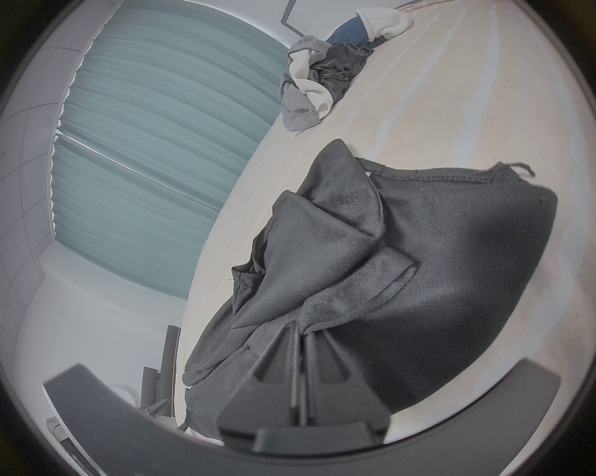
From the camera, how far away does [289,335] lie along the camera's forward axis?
0.071 metres

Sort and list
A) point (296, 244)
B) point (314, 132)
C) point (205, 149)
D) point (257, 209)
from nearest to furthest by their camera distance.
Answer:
point (296, 244) < point (314, 132) < point (257, 209) < point (205, 149)

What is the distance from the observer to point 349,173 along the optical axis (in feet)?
0.365

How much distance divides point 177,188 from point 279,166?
4.904ft

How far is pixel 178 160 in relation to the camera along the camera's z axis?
3.790 ft

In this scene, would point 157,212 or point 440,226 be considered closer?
point 440,226

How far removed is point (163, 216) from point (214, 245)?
3.973 ft

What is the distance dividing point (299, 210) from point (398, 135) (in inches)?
4.26

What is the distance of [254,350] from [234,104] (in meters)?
1.656

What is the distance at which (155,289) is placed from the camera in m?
1.704

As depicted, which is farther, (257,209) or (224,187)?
(224,187)

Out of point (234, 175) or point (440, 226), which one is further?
point (234, 175)

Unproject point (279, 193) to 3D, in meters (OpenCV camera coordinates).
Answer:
(-0.032, -0.076, 0.265)

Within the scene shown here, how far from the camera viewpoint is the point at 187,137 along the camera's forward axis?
108.8cm

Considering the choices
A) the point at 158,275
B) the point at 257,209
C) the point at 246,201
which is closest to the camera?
the point at 257,209

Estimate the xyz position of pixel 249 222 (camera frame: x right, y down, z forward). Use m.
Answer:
(-0.109, -0.035, 0.349)

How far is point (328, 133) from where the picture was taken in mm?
211

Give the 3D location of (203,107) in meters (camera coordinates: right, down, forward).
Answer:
(-0.806, -1.113, 0.998)

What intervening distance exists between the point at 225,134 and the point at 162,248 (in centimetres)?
140.9

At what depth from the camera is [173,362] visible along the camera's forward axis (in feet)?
4.294

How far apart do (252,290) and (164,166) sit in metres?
1.682

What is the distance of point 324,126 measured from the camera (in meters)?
0.233

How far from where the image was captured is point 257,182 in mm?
449
